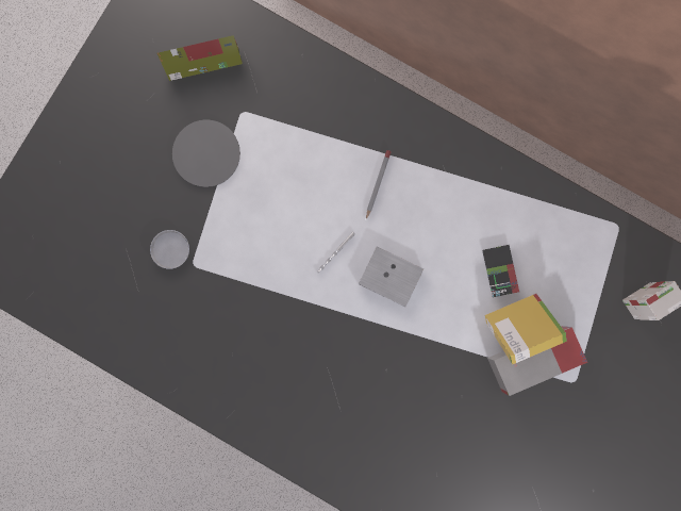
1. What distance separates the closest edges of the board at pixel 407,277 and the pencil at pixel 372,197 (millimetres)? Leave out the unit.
40
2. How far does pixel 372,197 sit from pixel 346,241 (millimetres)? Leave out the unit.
75
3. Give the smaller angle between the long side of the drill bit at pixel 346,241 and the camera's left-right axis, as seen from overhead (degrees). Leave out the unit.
48
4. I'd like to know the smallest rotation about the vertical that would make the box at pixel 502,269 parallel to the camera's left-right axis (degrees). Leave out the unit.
78
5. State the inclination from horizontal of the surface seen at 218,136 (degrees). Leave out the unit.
0
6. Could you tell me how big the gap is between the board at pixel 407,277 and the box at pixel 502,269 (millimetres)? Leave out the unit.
90
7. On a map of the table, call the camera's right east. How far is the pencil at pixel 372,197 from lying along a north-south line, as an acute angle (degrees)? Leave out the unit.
21
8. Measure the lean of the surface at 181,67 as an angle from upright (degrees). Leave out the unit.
24
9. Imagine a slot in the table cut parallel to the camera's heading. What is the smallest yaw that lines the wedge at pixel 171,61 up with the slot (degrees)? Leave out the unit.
79
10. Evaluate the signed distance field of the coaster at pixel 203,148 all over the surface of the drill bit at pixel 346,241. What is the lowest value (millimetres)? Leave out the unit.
187
